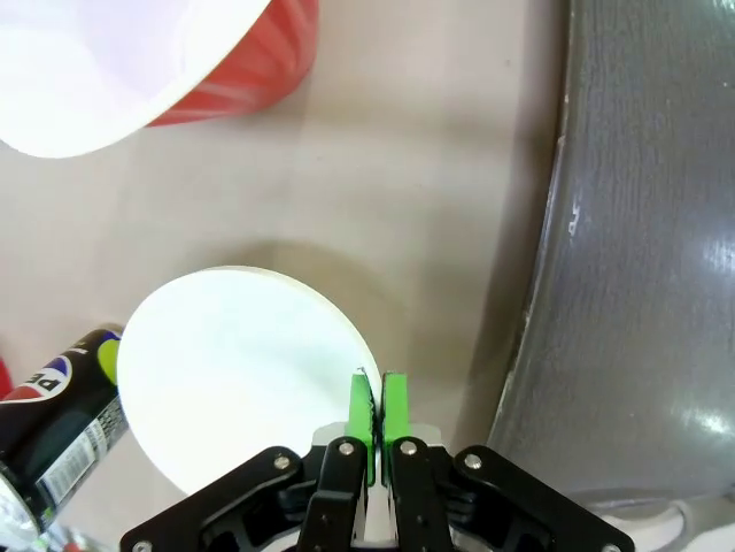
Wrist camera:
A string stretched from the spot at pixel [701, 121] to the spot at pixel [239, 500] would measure 0.24 m.
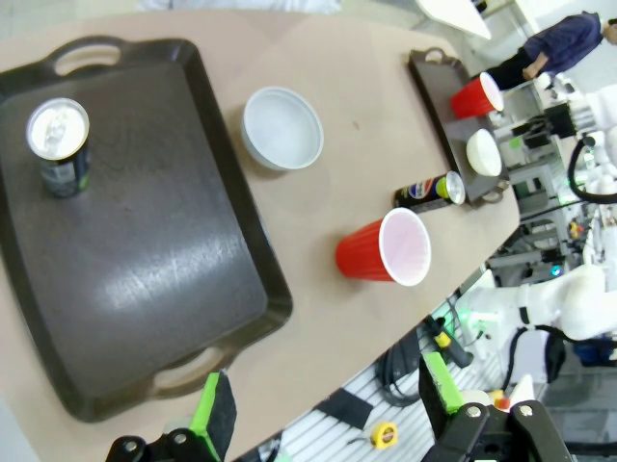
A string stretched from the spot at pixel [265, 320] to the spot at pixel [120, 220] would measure 0.21 m.
